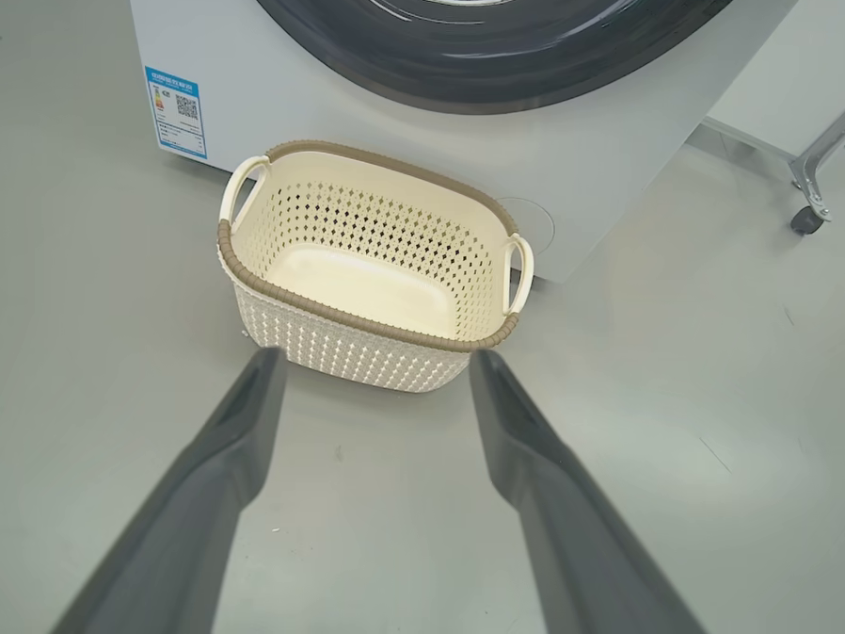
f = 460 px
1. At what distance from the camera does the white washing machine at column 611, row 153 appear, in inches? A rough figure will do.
19
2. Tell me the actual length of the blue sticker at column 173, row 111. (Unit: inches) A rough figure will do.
4
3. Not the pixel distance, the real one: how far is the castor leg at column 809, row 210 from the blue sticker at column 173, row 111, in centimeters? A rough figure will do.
124
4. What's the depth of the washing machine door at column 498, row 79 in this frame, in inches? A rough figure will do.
16
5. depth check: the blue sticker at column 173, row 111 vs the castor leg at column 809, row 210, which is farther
castor leg
